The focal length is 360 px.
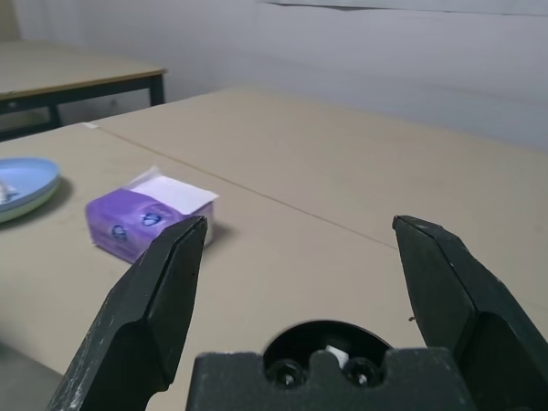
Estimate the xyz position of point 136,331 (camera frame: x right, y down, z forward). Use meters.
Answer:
(-0.030, 0.027, 0.077)

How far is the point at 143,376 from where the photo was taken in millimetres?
81

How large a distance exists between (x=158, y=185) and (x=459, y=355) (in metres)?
0.426

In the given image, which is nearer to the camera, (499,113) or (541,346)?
(541,346)

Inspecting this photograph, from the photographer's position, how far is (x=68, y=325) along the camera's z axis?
33.5cm

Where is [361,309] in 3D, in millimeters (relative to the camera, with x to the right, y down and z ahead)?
(91, 108, 381)

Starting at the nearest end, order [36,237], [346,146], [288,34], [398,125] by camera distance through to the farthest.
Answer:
[36,237]
[346,146]
[398,125]
[288,34]

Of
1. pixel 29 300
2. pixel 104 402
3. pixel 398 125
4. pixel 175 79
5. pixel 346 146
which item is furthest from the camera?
pixel 175 79

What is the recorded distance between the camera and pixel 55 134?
0.762 metres

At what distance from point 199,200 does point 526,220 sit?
0.498 meters

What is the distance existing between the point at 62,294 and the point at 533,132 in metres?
1.354

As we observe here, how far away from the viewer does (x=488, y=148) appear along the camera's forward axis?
2.778 feet

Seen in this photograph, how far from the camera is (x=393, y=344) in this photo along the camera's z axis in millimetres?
345

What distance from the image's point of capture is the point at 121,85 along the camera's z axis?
132.1 centimetres

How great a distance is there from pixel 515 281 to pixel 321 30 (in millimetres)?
1249

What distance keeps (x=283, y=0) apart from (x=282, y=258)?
1.339 m

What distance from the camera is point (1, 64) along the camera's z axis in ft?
4.553

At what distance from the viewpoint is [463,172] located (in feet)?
2.350

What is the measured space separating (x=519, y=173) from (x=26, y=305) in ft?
2.774

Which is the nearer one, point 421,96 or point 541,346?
point 541,346

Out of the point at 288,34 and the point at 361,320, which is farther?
the point at 288,34

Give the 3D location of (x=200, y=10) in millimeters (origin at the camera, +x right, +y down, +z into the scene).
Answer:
(-352, -935, 1688)

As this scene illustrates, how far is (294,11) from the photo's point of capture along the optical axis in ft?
4.712
